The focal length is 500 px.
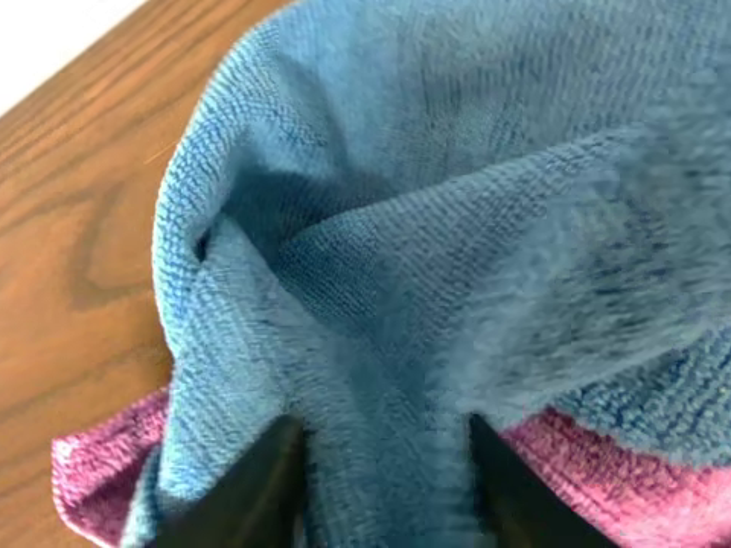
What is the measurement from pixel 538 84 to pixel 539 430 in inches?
3.15

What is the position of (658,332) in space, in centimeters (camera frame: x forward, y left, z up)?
(8.5, -5.1, -1.0)

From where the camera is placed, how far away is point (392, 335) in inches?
4.19

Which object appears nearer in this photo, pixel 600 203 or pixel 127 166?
pixel 600 203

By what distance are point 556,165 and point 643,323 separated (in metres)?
0.034

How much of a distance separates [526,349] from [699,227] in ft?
0.120

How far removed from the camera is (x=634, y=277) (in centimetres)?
8.8

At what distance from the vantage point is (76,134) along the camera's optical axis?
8.53 inches

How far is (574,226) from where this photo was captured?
9.3cm

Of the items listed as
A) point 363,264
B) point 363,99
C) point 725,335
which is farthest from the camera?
point 363,99

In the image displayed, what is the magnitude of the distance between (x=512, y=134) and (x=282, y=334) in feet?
0.242

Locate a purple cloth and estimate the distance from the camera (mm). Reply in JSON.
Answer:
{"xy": [118, 472], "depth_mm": 160}

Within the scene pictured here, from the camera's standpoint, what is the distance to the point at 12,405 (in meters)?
0.217

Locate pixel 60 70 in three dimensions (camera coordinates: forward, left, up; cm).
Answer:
(22.2, 13.8, 9.2)

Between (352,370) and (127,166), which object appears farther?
(127,166)

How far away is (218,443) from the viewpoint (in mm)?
92

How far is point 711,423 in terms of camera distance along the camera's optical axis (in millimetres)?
85

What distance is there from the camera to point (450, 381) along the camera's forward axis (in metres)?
0.095
